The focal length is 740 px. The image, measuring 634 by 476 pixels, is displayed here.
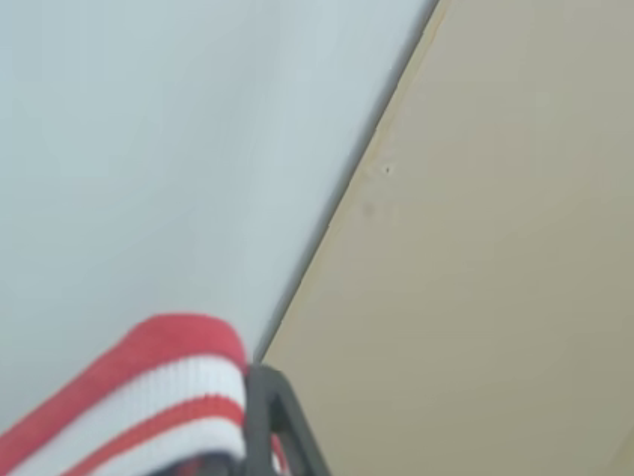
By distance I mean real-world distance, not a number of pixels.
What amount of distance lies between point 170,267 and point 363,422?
2.457 ft

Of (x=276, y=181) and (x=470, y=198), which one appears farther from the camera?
(x=470, y=198)

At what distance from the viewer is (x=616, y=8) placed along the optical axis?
1.463 m

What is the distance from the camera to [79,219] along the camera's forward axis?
0.782 meters

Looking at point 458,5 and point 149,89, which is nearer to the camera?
point 149,89

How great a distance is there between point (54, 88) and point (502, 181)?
1032 millimetres

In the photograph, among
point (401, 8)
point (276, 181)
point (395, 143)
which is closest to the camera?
point (276, 181)

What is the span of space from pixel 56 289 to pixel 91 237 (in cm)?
7.1

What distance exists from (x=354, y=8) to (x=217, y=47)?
0.374 meters

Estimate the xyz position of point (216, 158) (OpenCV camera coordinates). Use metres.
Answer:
(-0.136, -0.106, 0.999)

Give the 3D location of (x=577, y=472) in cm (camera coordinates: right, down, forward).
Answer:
(49.8, 45.4, 147.7)

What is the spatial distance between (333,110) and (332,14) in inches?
7.85

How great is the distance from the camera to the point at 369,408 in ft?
5.222

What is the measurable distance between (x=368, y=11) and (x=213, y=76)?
0.427 m

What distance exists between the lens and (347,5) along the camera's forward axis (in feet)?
3.881

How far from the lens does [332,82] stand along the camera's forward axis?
125.9cm

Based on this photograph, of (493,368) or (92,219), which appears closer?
(92,219)

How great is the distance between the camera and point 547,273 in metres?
1.498

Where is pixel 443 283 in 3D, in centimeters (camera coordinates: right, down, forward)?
(25.0, 9.5, 155.2)

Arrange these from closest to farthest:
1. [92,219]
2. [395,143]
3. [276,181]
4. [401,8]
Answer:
[92,219]
[276,181]
[401,8]
[395,143]

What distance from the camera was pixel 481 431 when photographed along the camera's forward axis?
1531 mm

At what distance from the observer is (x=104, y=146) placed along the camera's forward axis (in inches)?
30.57

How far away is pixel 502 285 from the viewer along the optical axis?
59.83 inches
